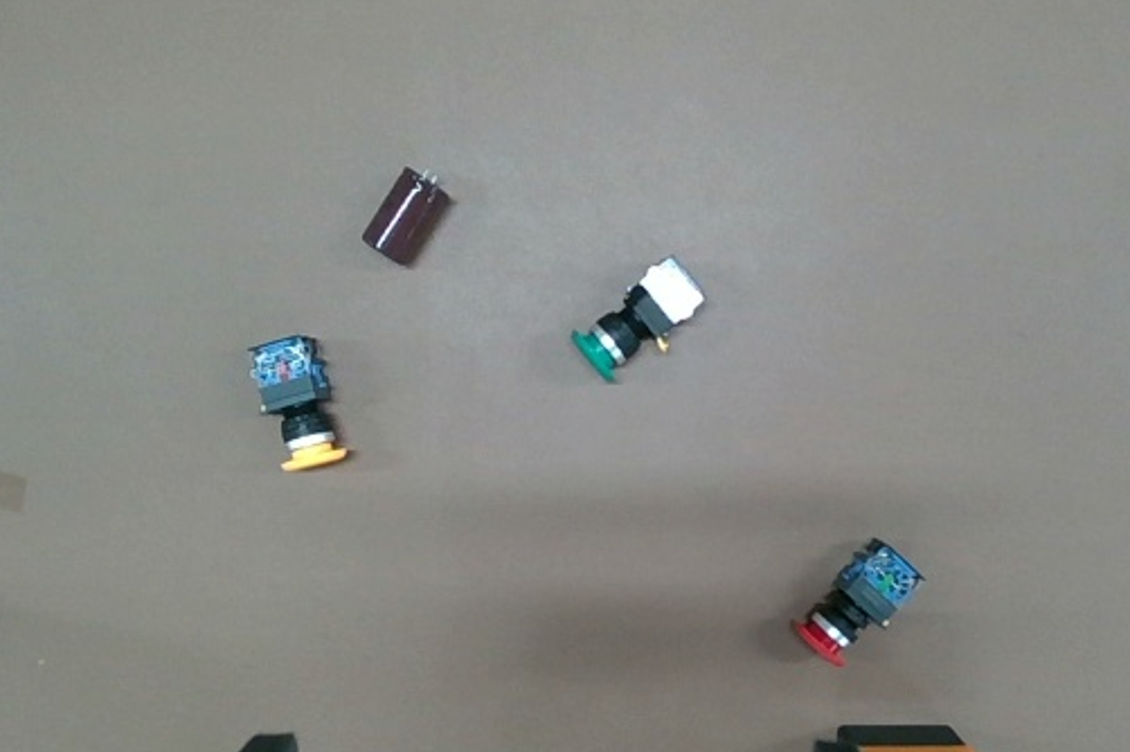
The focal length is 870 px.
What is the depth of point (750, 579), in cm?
55.9
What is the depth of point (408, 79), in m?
0.526
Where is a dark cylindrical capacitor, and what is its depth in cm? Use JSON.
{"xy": [417, 201], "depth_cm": 51.1}
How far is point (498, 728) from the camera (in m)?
0.571
